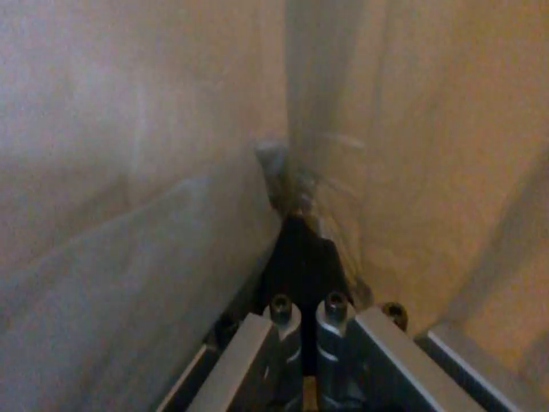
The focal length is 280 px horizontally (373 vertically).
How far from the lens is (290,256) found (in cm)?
9.2
